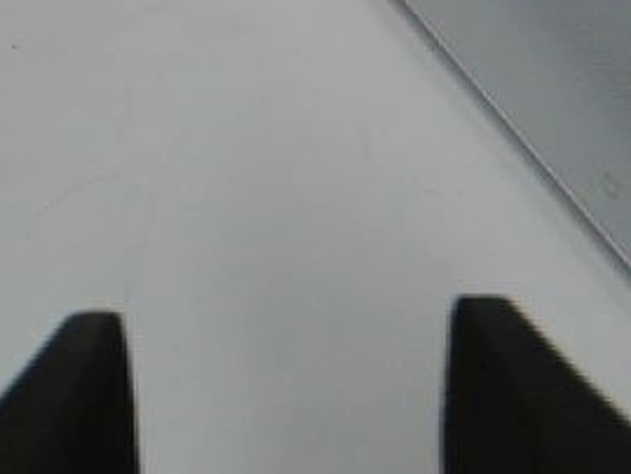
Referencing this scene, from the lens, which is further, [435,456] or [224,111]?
[224,111]

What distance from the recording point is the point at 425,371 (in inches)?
15.66

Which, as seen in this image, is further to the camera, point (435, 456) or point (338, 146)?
point (338, 146)

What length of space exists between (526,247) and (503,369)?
32.8 centimetres

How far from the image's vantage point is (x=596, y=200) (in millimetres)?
420

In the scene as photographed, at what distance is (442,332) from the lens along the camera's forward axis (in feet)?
1.331

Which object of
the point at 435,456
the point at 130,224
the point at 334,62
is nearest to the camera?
the point at 435,456

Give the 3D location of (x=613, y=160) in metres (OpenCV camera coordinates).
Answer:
(0.102, -0.026, 0.397)

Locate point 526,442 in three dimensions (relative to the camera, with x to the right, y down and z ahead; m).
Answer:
(0.017, 0.016, 0.094)

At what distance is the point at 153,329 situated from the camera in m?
0.402

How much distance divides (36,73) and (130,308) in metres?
0.115

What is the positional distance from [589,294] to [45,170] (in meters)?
0.205

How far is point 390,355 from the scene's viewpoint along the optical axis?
40.1 cm

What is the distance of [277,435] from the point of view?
38.4cm

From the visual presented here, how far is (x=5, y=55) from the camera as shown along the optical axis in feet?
1.520

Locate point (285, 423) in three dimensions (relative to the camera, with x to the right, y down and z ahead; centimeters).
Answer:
(-1.0, 6.1, 38.6)

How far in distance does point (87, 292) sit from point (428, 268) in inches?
4.78

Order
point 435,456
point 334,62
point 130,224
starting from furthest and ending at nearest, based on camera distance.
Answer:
point 334,62
point 130,224
point 435,456

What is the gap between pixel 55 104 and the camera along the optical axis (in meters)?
0.452

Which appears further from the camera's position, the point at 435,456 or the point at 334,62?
the point at 334,62

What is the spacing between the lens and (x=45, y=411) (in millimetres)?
96

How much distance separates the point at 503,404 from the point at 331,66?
1.235ft

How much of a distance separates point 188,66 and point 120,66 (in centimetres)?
2.7
